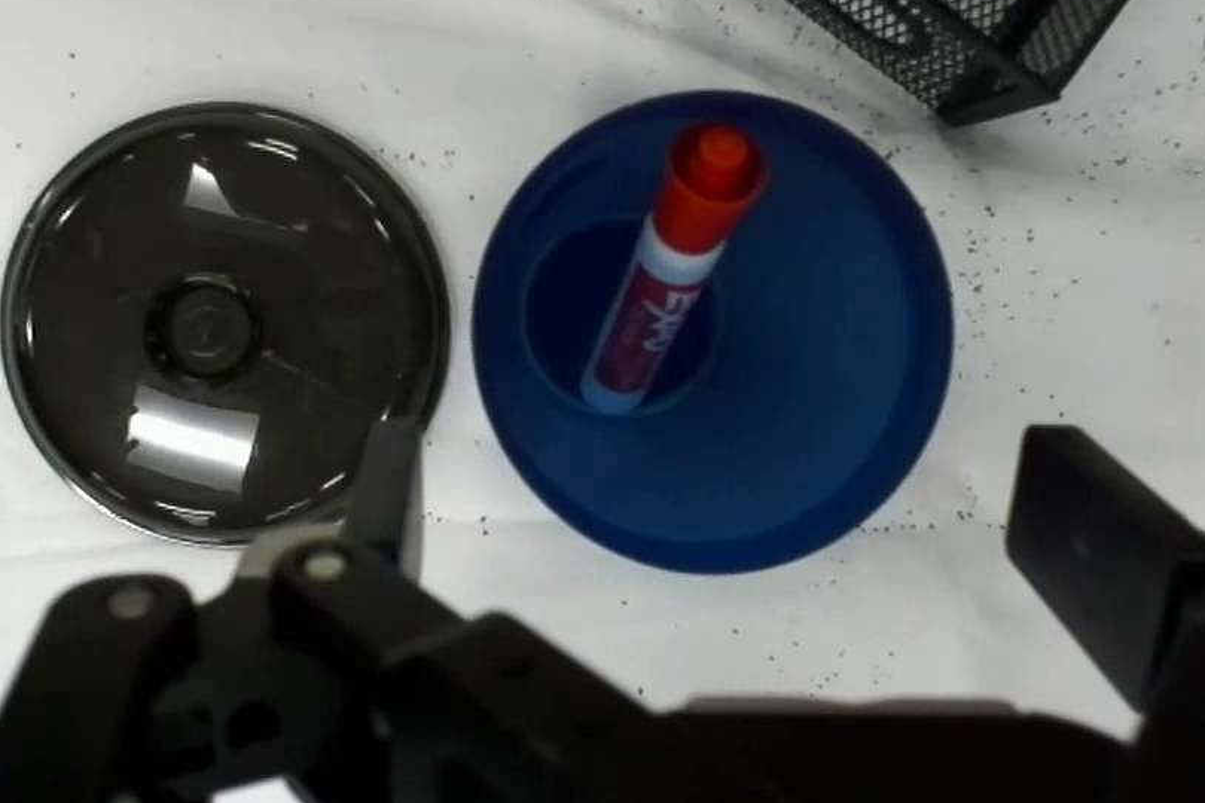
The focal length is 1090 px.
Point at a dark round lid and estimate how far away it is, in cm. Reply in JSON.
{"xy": [220, 298], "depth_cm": 29.5}
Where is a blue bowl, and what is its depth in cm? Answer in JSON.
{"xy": [737, 409], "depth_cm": 27.7}
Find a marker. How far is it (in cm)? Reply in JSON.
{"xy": [717, 168], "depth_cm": 19.1}
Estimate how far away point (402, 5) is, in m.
0.297
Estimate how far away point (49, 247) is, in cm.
29.1
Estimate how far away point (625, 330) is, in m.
0.249
